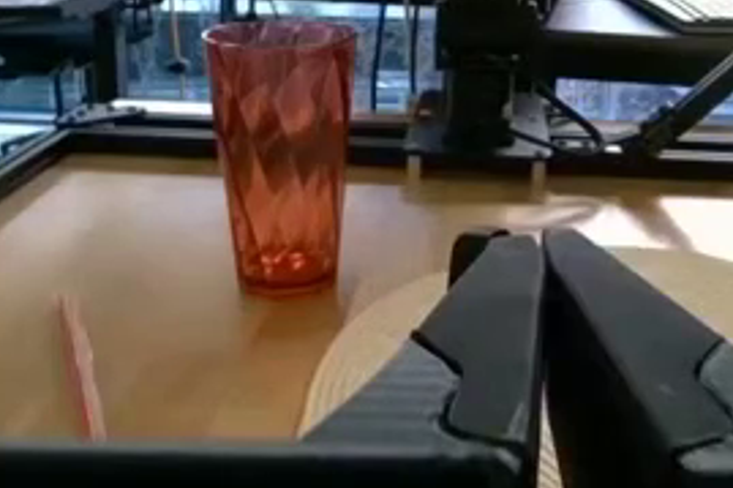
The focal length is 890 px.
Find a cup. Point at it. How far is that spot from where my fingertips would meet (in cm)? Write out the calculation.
Where the fingertips would meet: pixel (530, 272), depth ≈ 11.0 cm
Cup: pixel (273, 58), depth ≈ 49.8 cm
Forward = object depth − fingertip depth = 49.8 − 11.0 = 38.8 cm
Right of the fingertips ≈ -10.9 cm
Down from the fingertips ≈ -5.3 cm
Straight-line distance = √(forward² + right² + down²) = √(38.8² + (-10.9)² + (-5.3)²) = 40.6 cm
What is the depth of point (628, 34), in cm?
107.0
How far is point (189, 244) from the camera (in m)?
0.61
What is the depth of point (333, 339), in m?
0.50
